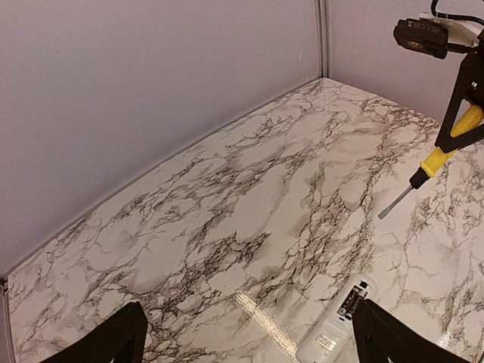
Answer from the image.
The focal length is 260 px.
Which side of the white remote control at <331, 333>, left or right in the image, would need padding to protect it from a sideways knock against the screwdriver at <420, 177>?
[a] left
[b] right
b
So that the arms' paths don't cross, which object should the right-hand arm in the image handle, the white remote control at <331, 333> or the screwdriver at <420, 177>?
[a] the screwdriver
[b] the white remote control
a
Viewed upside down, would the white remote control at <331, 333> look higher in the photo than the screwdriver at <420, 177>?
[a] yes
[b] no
a
